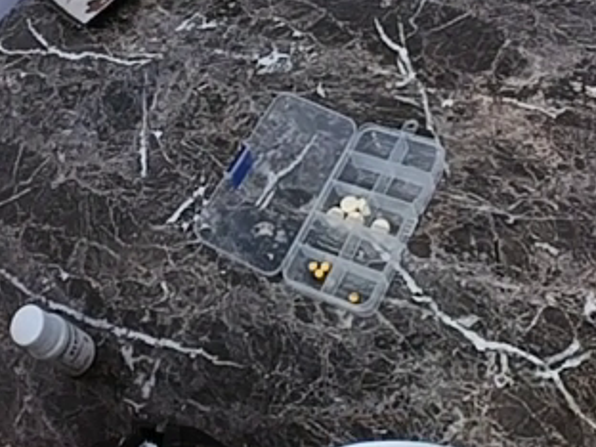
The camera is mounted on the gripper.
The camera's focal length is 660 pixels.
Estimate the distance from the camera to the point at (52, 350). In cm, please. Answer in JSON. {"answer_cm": 41.2}
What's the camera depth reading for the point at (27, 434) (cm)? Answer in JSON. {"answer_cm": 43.6}
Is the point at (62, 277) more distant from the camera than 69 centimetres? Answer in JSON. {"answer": false}
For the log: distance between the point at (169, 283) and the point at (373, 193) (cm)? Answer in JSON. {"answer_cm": 16.0}
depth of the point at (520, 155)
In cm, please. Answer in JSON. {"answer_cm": 42.4}
